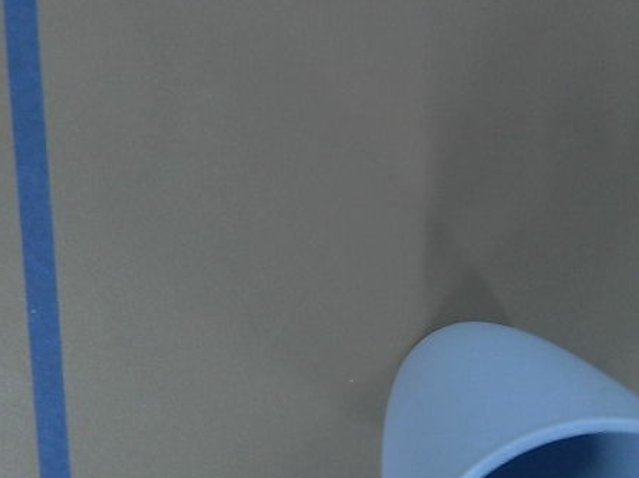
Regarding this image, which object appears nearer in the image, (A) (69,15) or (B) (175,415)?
(A) (69,15)

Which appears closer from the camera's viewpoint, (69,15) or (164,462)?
(69,15)

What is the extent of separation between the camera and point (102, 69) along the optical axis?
0.21m

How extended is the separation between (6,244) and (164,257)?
5.0 cm

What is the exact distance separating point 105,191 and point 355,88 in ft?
0.29

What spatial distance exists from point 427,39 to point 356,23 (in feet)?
0.08

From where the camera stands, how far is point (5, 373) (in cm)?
23.1

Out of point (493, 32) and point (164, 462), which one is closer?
point (493, 32)

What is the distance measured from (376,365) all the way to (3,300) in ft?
0.41

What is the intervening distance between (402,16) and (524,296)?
0.10 meters

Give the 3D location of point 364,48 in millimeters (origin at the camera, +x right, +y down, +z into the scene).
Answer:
(14, -62, 213)

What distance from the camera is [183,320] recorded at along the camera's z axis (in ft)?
0.75

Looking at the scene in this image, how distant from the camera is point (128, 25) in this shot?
211 millimetres

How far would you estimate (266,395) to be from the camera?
23.3 centimetres

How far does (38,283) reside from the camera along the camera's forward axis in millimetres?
226

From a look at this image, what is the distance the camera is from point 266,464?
23.7 cm

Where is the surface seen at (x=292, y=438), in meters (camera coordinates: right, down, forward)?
(-0.009, 0.069, 0.236)

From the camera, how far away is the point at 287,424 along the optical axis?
0.770 ft

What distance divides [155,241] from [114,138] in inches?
1.40

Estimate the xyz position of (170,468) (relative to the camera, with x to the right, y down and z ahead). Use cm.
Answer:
(-5.1, 7.9, 23.7)

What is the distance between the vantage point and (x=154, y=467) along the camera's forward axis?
0.24m
